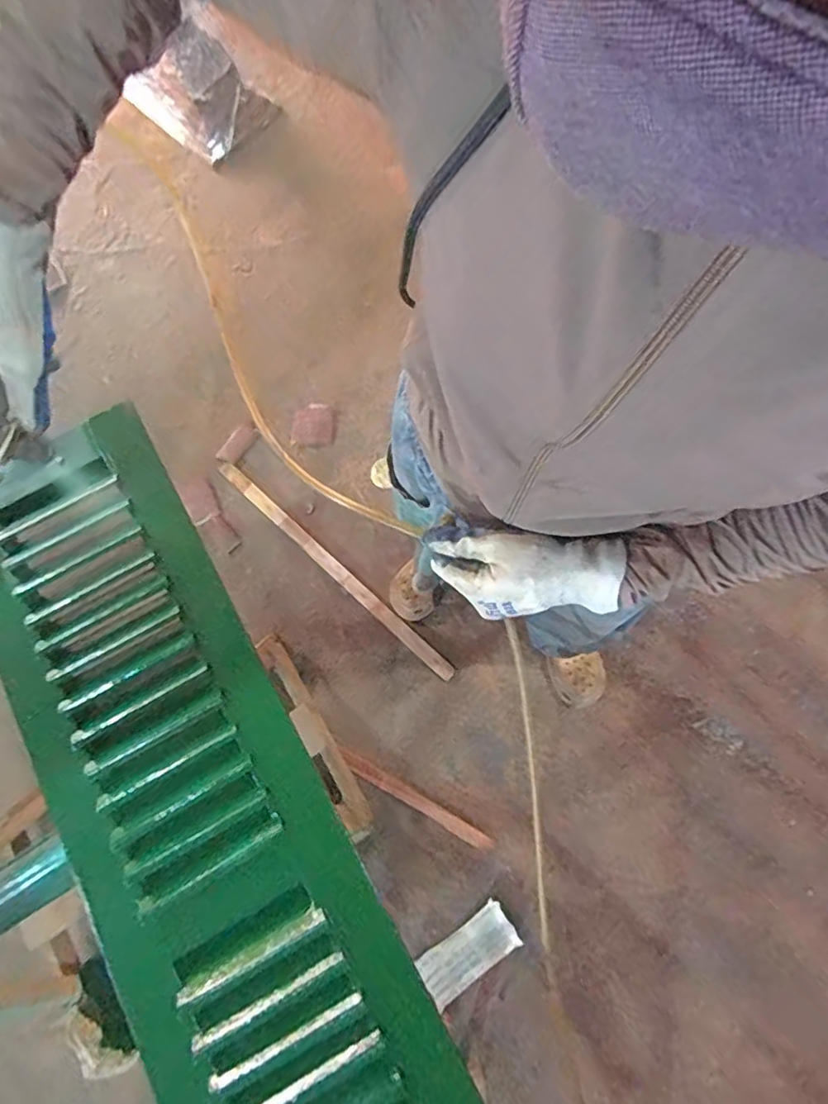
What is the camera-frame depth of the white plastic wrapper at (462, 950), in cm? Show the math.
Edges: (426, 989), (509, 919)
Real span across the view ≈ 22.9 cm
Apparent span = √((509 − 426)² + (989 − 919)²) = 109 px
Focal length ≈ 570 px
Distance = focal length × real span / apparent span = 570 × 22.9 / 109 = 119.8 cm
